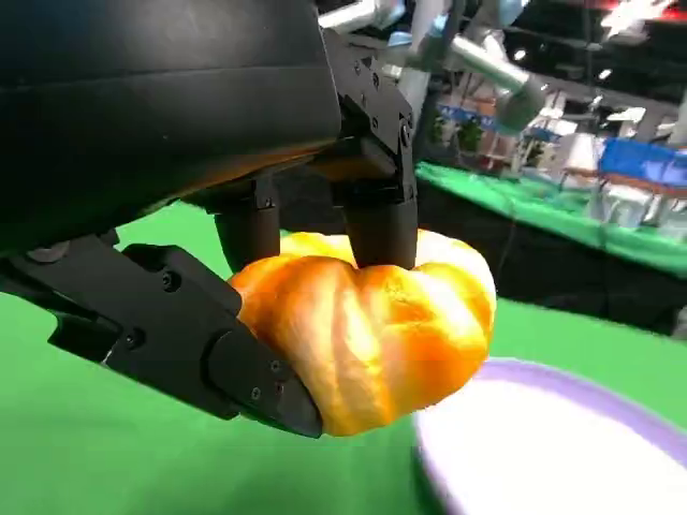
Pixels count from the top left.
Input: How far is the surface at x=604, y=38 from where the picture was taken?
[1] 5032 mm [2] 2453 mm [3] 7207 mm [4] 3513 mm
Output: [1]
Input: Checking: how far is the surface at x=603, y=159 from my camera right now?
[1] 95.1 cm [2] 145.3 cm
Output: [1]
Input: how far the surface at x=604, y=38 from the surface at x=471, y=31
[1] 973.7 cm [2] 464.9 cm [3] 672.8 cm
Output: [2]
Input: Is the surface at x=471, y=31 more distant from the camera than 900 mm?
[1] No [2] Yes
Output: [2]
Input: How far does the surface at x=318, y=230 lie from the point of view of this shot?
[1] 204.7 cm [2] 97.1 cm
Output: [2]
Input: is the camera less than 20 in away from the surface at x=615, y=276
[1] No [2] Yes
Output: [1]
